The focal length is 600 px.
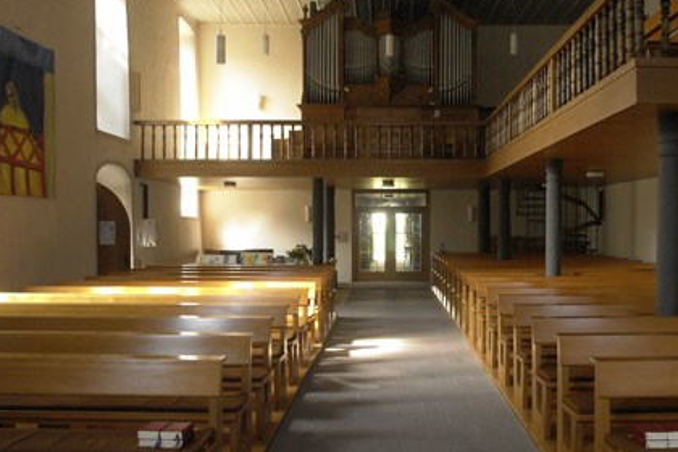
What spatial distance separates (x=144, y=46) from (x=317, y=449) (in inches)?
403

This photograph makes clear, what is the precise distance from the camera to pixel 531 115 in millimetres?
7461

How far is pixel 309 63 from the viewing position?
14.2m

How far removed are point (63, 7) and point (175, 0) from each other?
18.0ft

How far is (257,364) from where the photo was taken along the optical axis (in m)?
4.80

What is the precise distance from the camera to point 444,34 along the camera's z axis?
1393 cm

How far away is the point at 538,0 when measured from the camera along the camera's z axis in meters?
13.9

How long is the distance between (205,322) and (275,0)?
11.7m

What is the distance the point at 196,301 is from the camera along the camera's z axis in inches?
238

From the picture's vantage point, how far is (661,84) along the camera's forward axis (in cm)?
402

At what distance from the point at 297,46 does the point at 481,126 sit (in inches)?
253

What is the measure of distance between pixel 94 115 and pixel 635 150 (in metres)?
8.13

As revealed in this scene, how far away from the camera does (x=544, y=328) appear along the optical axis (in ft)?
13.4

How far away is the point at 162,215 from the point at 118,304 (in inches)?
309

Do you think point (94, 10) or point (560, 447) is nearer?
point (560, 447)

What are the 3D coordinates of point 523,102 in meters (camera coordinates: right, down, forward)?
(2.53, -1.69, 7.96)

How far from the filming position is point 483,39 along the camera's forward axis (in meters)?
15.7

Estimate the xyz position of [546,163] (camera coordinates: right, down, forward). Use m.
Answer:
(2.96, -0.88, 8.27)

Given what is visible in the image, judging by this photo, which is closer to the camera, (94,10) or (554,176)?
(554,176)

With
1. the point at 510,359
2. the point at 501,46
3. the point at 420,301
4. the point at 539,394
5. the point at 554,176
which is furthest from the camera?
the point at 501,46

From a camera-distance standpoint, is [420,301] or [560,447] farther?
[420,301]

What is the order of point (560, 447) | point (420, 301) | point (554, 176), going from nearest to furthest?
point (560, 447), point (554, 176), point (420, 301)

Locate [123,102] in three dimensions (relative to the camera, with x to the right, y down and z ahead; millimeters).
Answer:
(-3939, -2271, 11378)
